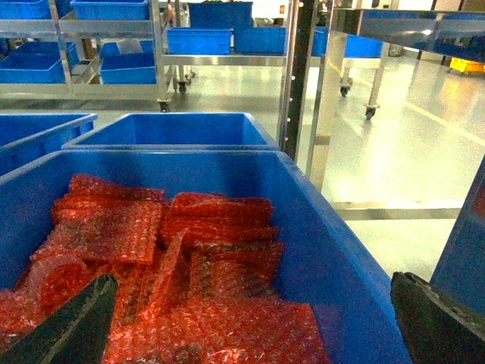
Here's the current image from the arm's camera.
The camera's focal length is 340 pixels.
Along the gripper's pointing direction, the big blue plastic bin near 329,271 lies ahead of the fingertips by 12.2 centimeters.
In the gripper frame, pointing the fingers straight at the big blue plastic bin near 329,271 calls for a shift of 7.0 centimeters to the right and 9.5 centimeters down.
